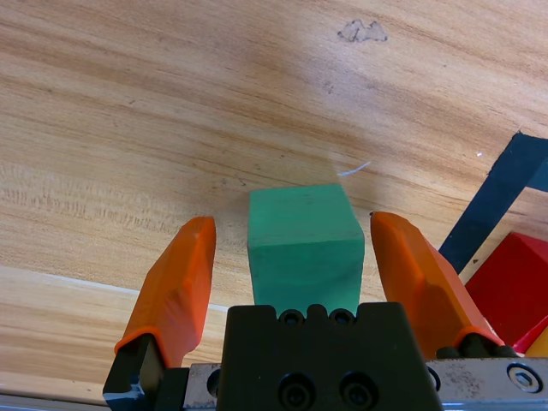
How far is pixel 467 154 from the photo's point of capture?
14.2 cm

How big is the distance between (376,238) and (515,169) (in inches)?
2.90

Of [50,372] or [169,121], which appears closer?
[169,121]

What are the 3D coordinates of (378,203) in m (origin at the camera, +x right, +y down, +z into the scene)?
(0.048, -0.002, 0.154)

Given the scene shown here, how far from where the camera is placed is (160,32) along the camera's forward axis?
0.115m

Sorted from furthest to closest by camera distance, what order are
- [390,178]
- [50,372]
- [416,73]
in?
[50,372] > [390,178] > [416,73]

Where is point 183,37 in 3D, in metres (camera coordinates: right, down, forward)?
(-0.031, -0.059, 0.116)

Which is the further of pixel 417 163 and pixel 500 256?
pixel 500 256

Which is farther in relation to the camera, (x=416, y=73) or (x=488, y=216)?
(x=488, y=216)

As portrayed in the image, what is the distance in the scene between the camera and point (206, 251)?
0.407 ft

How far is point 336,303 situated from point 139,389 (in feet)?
0.242

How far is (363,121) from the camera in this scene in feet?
0.438

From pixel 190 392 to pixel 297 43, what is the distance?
0.111 meters

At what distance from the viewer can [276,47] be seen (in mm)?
119

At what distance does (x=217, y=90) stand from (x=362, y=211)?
0.082 meters

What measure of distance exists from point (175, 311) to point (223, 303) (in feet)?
0.300

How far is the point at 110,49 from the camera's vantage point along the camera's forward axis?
0.384ft

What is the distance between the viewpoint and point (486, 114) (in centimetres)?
13.3

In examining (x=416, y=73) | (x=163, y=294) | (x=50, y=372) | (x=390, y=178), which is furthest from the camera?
(x=50, y=372)

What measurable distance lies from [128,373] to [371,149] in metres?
0.116

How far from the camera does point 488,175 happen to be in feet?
0.485

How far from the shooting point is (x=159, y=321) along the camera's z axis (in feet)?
0.284

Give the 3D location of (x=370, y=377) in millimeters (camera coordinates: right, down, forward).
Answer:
(18, 31, 62)
